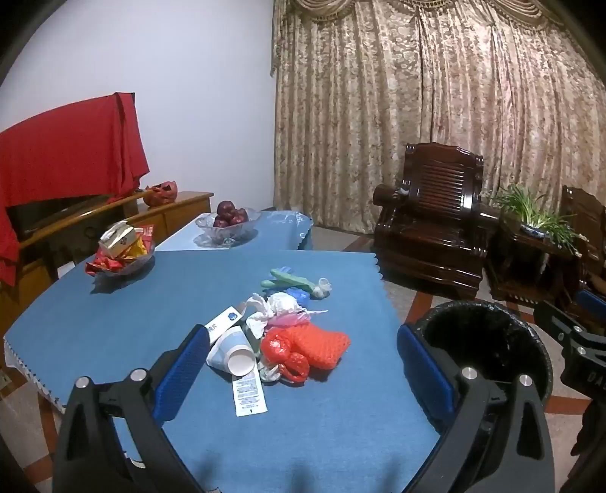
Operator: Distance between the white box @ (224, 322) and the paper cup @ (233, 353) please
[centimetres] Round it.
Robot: Roughly 9 cm.
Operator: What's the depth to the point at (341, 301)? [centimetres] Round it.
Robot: Roughly 53 cm.
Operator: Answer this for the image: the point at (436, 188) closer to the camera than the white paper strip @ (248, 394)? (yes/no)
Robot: No.
